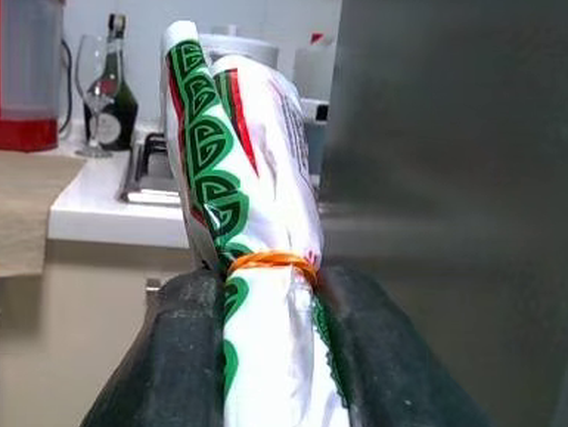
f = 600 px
Of the pair point (x=78, y=223) and point (x=120, y=70), the one farther out is point (x=120, y=70).
The camera depth at point (x=83, y=274) is 665 millimetres.
From point (x=86, y=24) to point (x=83, y=274) it is 582 millimetres.
